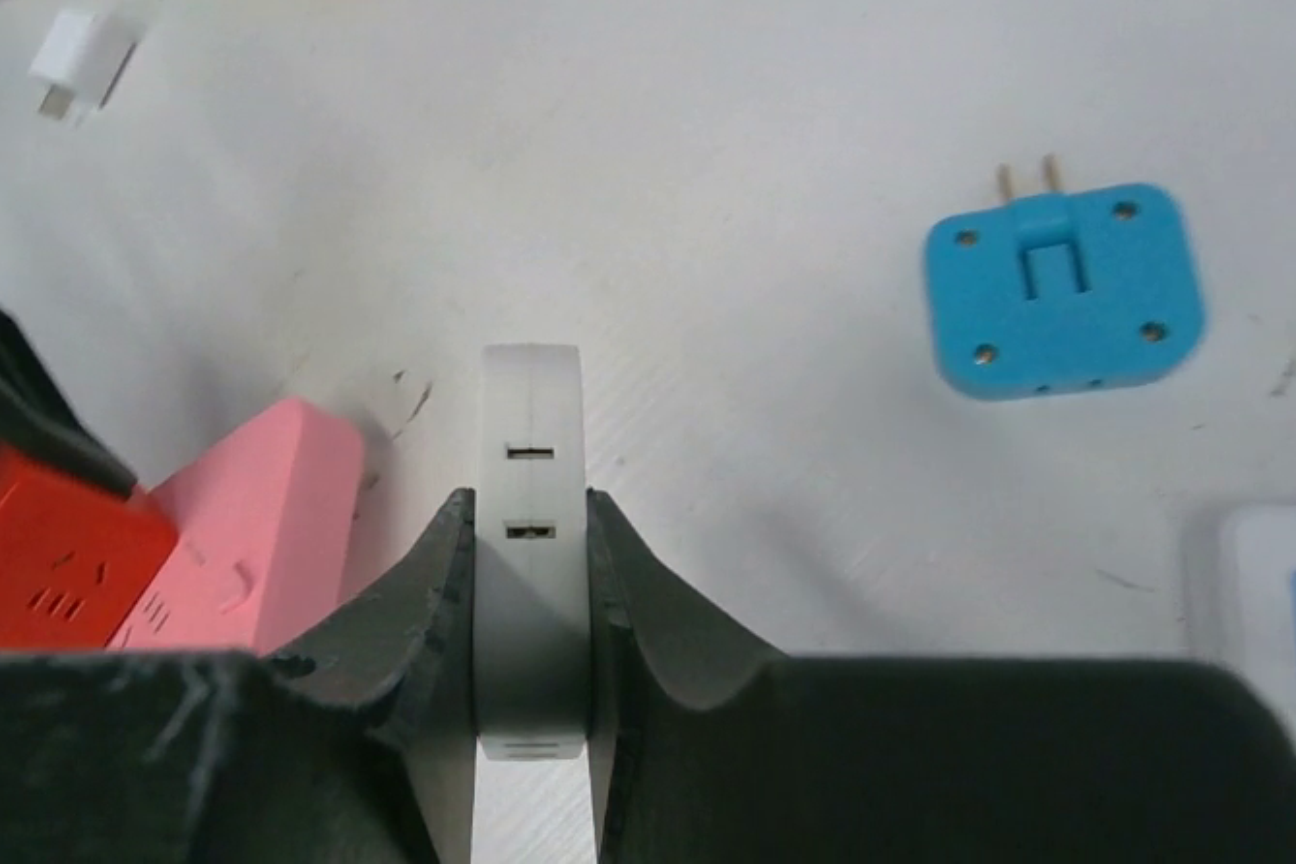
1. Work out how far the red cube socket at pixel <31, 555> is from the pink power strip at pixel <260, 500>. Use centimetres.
About 7.2 centimetres
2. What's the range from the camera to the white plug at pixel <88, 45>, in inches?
About 17.6 inches
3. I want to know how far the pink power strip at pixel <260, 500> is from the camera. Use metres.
About 0.279 metres
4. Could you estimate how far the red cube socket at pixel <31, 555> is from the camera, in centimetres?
About 26.4 centimetres
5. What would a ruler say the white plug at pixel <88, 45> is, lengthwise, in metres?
About 0.065 metres
